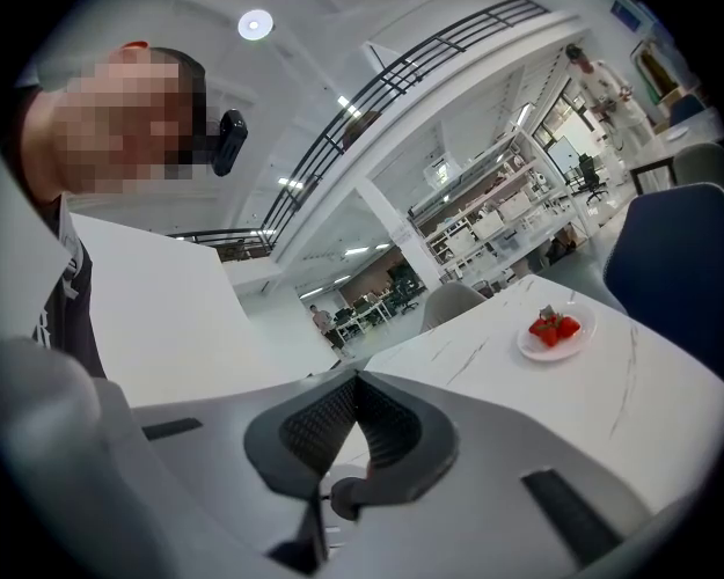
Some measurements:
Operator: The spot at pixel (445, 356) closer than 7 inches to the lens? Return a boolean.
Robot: False
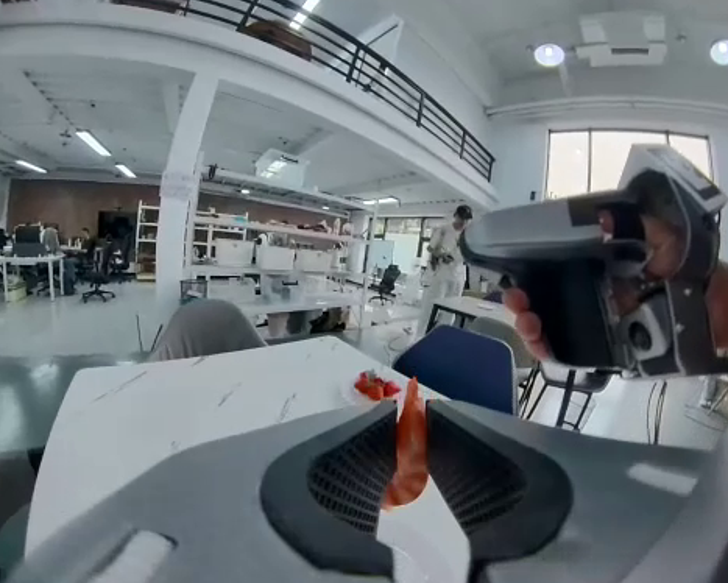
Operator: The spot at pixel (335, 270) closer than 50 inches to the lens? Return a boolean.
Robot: False
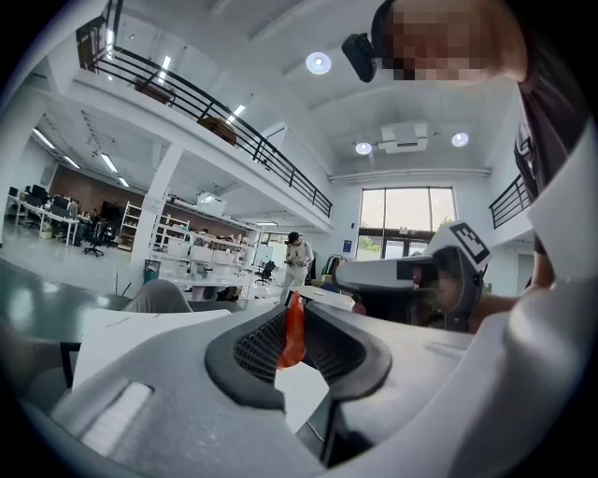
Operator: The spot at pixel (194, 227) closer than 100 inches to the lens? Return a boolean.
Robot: False
